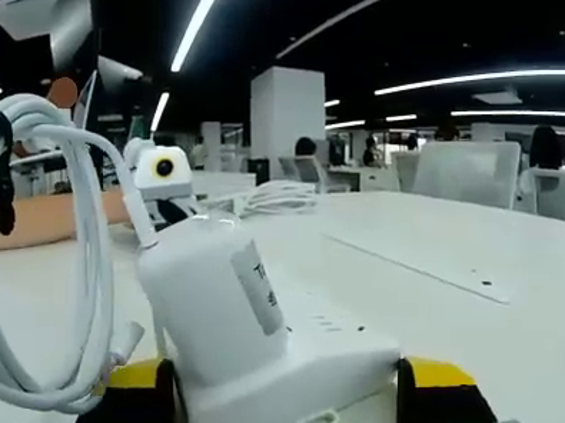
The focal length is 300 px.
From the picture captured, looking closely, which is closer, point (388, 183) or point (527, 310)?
point (527, 310)

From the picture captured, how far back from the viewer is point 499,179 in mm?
793

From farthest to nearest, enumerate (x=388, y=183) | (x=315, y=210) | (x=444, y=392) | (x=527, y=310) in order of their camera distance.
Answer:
(x=388, y=183) → (x=315, y=210) → (x=527, y=310) → (x=444, y=392)

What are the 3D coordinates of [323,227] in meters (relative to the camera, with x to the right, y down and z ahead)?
(0.063, 0.025, 0.463)

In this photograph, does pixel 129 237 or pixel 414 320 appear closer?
pixel 414 320

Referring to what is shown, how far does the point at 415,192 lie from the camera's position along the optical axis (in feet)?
3.749

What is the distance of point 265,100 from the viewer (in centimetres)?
496.7

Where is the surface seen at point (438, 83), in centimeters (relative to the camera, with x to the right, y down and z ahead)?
(265.9, -226.3, 442.3)

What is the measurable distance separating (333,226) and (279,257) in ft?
0.573

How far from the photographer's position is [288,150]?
4941mm

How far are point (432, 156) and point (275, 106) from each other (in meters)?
4.047

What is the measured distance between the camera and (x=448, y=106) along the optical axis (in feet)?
16.441

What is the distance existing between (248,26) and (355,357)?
14.421 feet

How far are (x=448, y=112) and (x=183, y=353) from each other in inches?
245.23

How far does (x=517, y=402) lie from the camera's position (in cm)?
8.7

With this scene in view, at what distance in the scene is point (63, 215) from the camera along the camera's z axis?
1.302 feet

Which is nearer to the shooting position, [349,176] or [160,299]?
[160,299]

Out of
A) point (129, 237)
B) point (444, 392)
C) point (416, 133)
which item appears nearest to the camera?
point (444, 392)

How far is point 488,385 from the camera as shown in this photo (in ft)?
0.343

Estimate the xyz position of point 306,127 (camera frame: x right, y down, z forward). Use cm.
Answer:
(41.0, -143.6, 505.6)

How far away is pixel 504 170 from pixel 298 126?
4417mm

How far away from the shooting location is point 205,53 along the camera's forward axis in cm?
435.7

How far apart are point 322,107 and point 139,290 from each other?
5342mm
